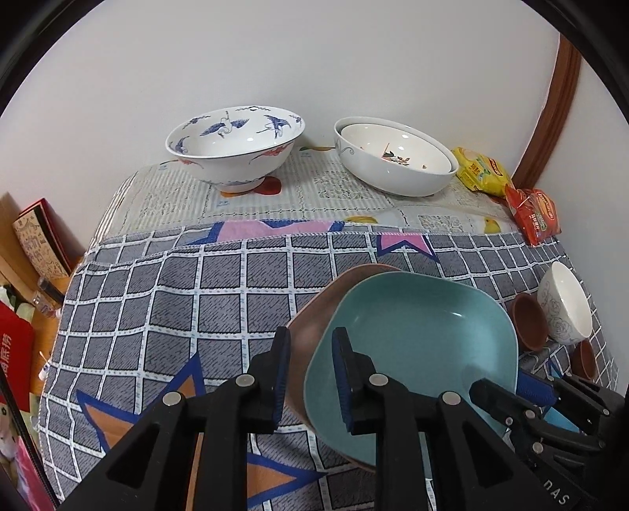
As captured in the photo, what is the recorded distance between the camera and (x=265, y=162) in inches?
9.63

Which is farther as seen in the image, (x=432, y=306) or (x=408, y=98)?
(x=408, y=98)

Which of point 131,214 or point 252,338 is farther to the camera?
point 131,214

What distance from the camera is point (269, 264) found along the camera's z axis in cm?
21.8

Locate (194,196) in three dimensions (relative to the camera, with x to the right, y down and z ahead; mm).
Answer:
(-158, -104, 288)

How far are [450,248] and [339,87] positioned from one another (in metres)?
0.309

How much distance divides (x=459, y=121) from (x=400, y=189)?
0.315 metres

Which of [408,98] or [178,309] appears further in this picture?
[408,98]

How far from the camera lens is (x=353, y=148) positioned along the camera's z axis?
0.266m

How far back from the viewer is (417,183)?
0.267 metres

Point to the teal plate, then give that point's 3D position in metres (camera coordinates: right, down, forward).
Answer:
[413,334], at (0.072, 0.043, 0.155)

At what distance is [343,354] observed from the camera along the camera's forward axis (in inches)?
3.77

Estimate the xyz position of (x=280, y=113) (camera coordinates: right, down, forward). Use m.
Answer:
(-0.045, -0.236, 0.298)

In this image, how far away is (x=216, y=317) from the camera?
0.190 m

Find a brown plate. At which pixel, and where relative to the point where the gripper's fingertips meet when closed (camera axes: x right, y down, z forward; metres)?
[310, 314], offset (0.000, -0.007, 0.029)

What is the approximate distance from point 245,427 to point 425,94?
1.732ft

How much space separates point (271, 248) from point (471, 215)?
1.024 feet

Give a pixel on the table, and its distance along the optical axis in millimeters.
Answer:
[157,307], 175 millimeters

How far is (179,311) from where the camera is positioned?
0.599 feet

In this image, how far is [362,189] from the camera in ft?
1.067
